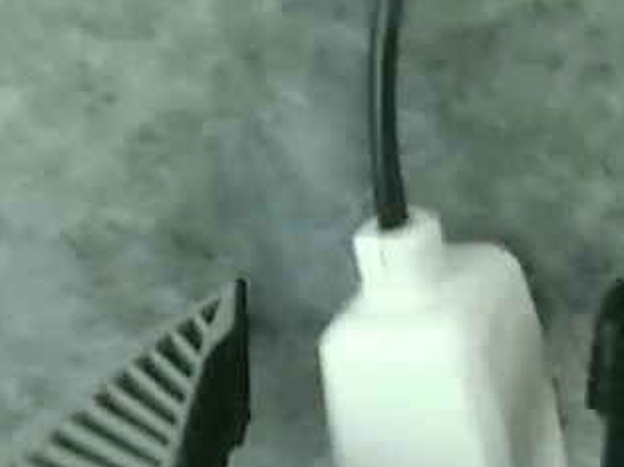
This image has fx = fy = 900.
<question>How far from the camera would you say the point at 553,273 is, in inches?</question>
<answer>I'd estimate 5.0 inches.</answer>
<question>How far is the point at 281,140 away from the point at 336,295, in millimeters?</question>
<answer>About 23 millimeters apart.</answer>
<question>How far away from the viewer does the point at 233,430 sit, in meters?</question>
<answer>Looks like 0.114 meters.</answer>
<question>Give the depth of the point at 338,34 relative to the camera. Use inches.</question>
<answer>Roughly 4.4 inches.</answer>
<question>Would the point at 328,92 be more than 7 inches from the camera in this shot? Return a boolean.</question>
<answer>False</answer>
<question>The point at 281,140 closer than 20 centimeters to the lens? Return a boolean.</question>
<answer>True</answer>
